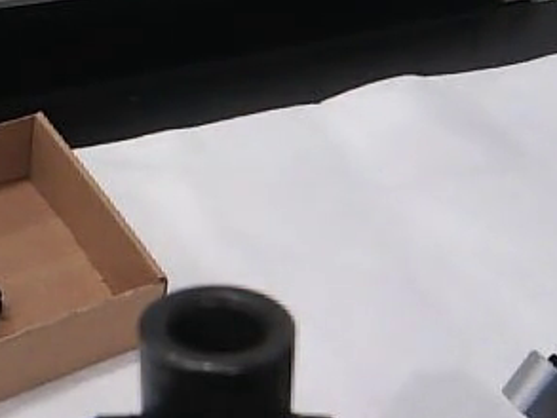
Q: In this image, is the upright sleeve at (217, 388) over 20 centimetres away from the camera?
A: nope
Q: From the camera's point of view, is the spot at (223, 251) more than 20 centimetres away?
A: yep
Q: Tell me which of the spot at (443, 179) and the spot at (67, 371) is more distant from the lens.
A: the spot at (443, 179)
Q: Is the spot at (449, 56) farther from the camera than the spot at (261, 390), or is it the other way around?
A: the spot at (449, 56)
